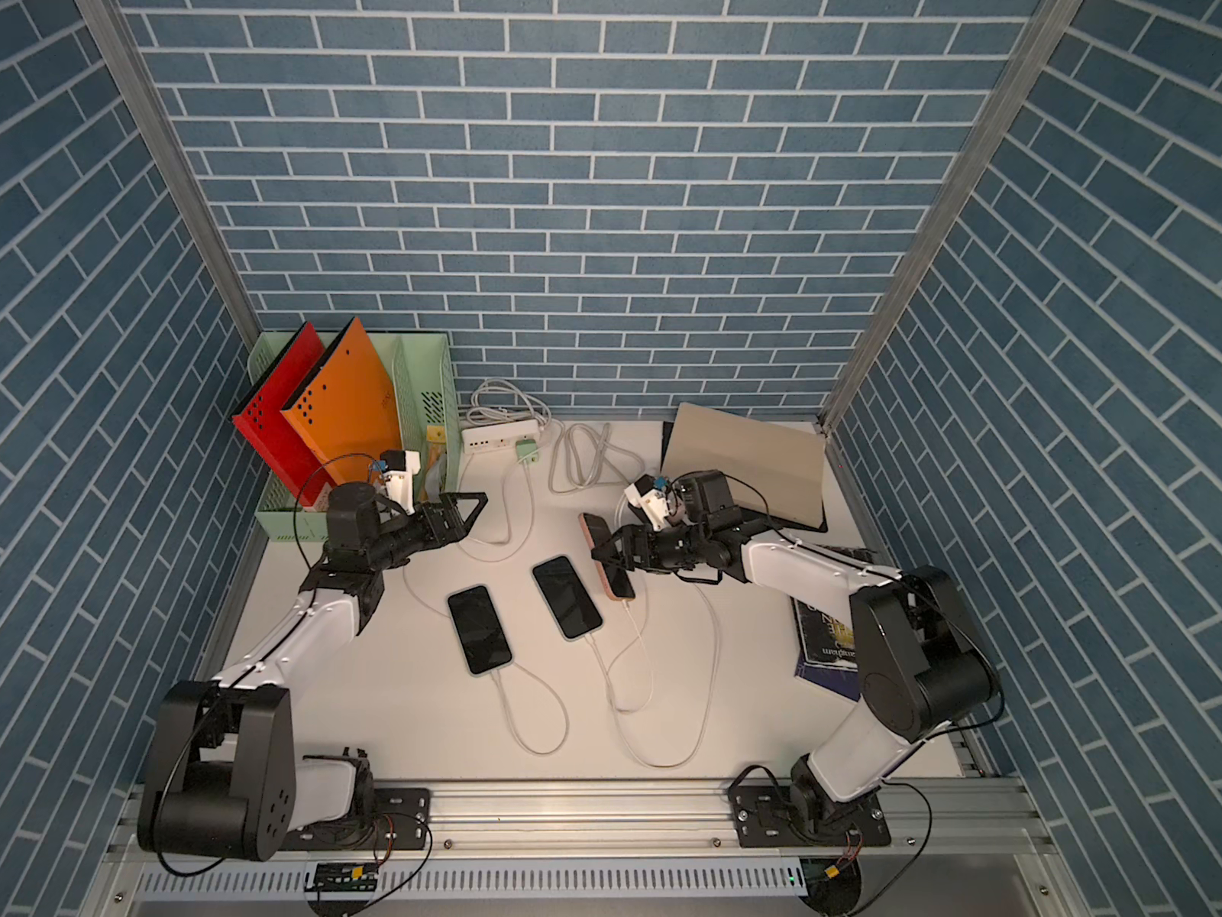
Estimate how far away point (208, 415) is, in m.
0.954
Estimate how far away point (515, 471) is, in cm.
113.1
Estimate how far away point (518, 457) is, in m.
1.147
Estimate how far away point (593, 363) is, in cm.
116.4
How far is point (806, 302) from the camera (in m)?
1.053
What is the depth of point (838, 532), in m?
1.068
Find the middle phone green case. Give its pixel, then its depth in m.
(555, 577), 0.998 m
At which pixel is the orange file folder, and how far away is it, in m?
(344, 419), 0.989 m
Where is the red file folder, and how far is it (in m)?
(261, 415), 0.844 m
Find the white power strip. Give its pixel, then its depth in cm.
(496, 442), 114.8 cm
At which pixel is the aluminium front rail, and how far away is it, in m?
(925, 815), 0.678 m
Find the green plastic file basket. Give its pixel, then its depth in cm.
(419, 369), 104.0 cm
